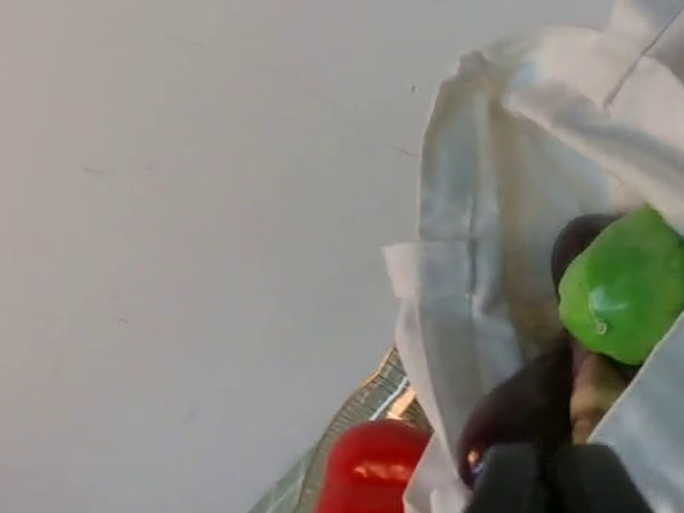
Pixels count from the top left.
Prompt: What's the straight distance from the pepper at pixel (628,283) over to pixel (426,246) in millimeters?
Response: The distance from the pepper at pixel (628,283) to pixel (426,246) is 108mm.

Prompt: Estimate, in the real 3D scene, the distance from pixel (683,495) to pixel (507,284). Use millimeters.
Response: Measured point to point, pixel (683,495) and pixel (507,284) are 162mm apart.

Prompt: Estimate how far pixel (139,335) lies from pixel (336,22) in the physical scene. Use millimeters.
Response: As the crow flies, pixel (336,22) to pixel (139,335) is 261mm.

